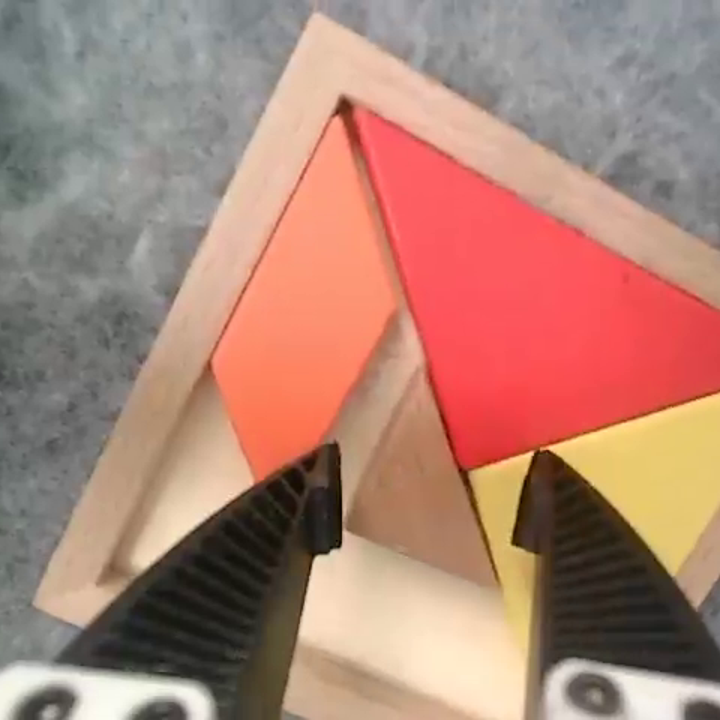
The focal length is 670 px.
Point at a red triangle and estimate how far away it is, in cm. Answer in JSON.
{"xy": [555, 341], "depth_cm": 12.5}
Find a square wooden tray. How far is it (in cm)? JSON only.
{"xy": [402, 638], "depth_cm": 14.4}
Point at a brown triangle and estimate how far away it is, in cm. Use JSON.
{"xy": [411, 509], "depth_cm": 13.2}
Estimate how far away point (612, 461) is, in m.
0.131
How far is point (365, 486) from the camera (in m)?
0.133
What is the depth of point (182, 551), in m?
0.095
